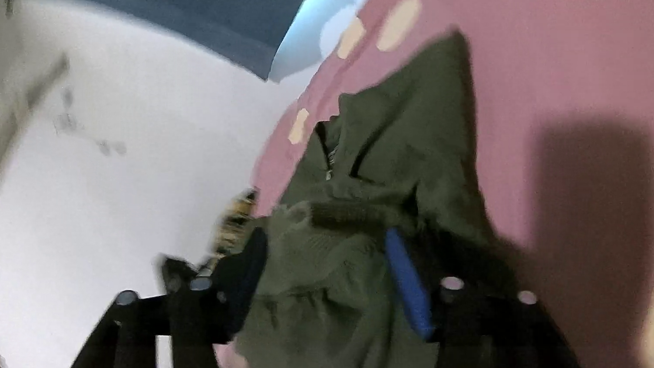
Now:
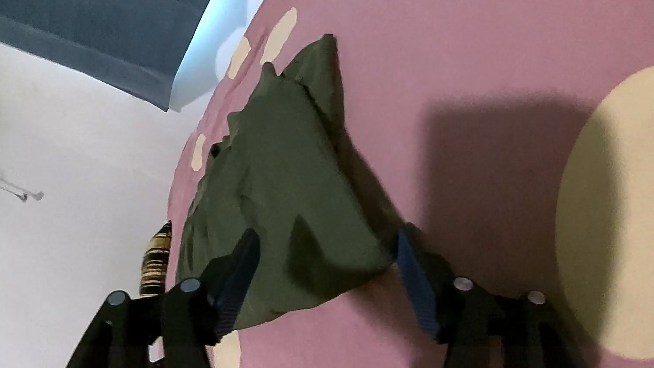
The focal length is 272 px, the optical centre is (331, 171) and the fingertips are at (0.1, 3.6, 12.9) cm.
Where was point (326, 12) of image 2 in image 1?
[451, 5]
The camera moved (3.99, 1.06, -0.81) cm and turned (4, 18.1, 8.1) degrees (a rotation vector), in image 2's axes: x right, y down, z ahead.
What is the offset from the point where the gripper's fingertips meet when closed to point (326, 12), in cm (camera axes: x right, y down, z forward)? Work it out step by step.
In image 1: (451, 5)
Lens distortion: too large to triangulate
Depth ~ 27.2 cm
Right of the camera ~ -0.5 cm
Down from the camera ~ -18.1 cm
From the fingertips = (right, down, depth) - fingertips = (-0.5, -18.1, 27.2) - (0.1, 3.6, 12.9) = (-0.6, -21.7, 14.3) cm
Between the fingers? no
